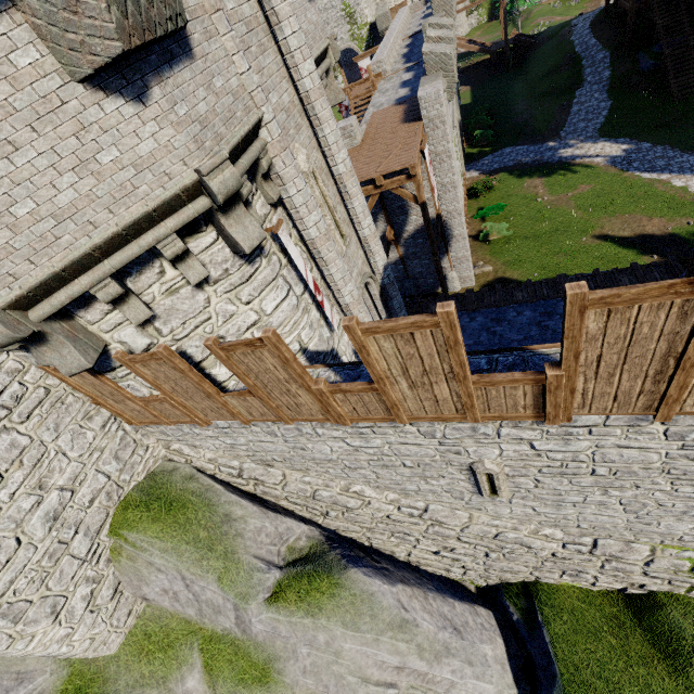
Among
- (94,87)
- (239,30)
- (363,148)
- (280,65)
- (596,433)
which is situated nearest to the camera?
(94,87)

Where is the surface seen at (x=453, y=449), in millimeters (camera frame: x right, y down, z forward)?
(1749, 1678, 5684)

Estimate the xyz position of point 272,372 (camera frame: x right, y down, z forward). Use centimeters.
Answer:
(-104, 36, 485)

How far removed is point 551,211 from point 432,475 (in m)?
23.7

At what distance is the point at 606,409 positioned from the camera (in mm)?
4047

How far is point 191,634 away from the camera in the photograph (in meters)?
7.62

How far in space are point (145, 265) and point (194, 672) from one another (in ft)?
27.9

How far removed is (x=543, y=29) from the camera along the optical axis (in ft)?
146

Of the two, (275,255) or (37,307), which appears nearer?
(37,307)

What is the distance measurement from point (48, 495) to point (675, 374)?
948 centimetres

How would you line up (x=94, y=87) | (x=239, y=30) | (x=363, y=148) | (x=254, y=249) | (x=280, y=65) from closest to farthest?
(x=94, y=87) < (x=254, y=249) < (x=239, y=30) < (x=280, y=65) < (x=363, y=148)

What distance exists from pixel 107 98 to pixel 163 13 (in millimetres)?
1086

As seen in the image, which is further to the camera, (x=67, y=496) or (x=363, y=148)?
(x=363, y=148)

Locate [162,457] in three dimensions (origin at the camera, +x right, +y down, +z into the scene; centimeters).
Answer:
(-451, 269, 847)

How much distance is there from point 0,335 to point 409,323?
4941 mm

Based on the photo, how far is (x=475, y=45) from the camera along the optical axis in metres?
43.7

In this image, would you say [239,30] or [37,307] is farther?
[239,30]

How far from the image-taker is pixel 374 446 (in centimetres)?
620

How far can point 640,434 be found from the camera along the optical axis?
14.2 ft

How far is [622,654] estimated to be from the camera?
8195mm

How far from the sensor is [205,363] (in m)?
6.52

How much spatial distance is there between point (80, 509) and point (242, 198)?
6698mm

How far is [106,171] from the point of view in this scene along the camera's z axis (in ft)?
13.5
